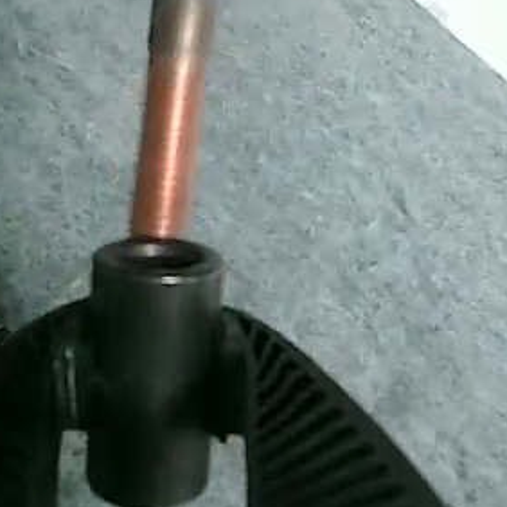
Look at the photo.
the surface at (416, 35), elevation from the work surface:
0.0 cm
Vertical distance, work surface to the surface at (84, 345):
9.5 cm
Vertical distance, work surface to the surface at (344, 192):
0.0 cm
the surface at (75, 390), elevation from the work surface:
9.4 cm
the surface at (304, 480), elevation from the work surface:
11.8 cm
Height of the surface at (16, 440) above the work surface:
10.4 cm
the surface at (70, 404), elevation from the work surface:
9.3 cm
